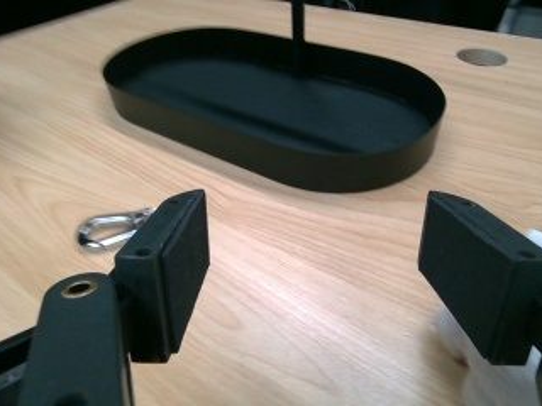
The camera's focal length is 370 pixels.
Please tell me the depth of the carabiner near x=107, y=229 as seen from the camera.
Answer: I'd estimate 21.8 centimeters.
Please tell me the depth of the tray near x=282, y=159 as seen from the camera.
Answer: I'd estimate 22.7 centimeters.
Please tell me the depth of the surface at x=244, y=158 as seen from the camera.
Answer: I'd estimate 24.7 centimeters.
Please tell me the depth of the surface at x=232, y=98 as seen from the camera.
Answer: I'd estimate 32.7 centimeters.
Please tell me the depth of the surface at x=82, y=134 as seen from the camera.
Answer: I'd estimate 30.0 centimeters.
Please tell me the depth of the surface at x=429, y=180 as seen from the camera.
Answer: I'd estimate 23.5 centimeters.
